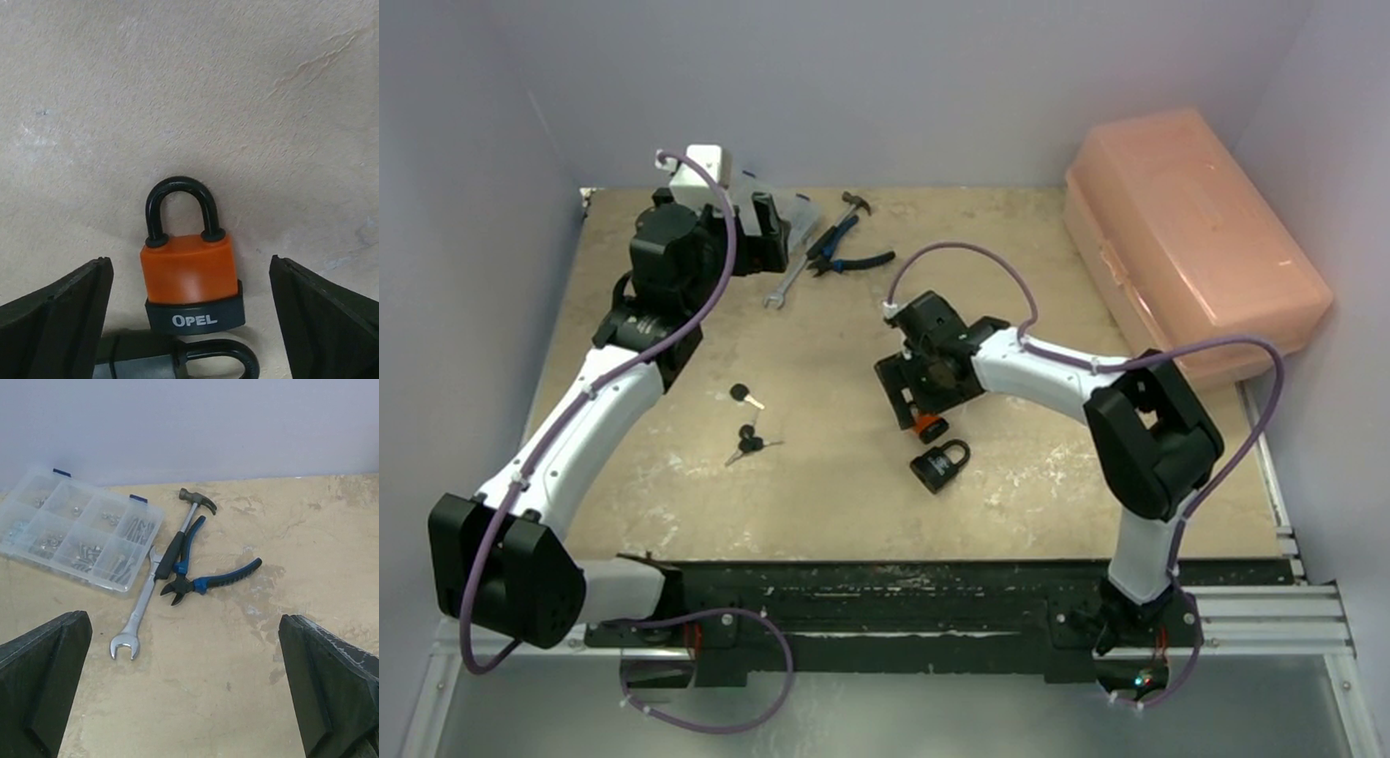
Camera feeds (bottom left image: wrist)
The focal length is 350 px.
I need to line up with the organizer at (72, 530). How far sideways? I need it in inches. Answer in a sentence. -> I need to move sideways to line up with the organizer at (72, 530), and the move is 6.3 in left.
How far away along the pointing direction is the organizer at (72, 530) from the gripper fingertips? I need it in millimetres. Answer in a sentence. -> In the pointing direction, the distance still to close between the jaws and the organizer at (72, 530) is 257 mm.
